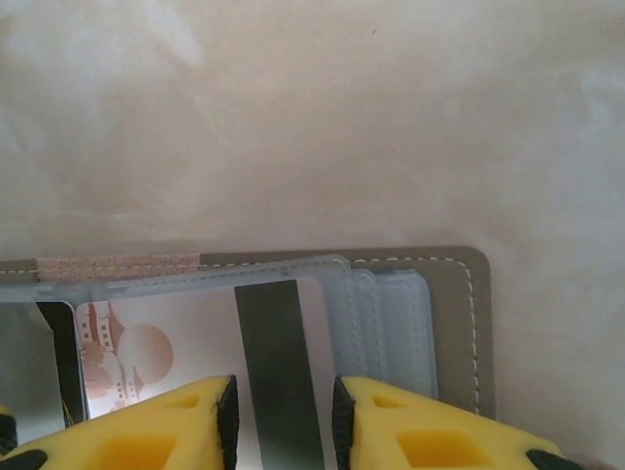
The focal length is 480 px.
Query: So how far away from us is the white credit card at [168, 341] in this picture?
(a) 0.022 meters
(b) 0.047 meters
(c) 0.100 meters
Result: (c)
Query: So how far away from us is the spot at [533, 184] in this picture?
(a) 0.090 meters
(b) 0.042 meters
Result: (a)
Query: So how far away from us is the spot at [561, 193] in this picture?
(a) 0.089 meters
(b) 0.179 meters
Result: (a)
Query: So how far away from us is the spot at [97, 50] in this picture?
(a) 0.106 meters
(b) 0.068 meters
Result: (a)
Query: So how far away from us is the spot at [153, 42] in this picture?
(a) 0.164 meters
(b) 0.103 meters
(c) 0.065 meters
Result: (b)
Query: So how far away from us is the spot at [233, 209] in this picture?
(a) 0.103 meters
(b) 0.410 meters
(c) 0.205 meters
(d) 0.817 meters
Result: (a)
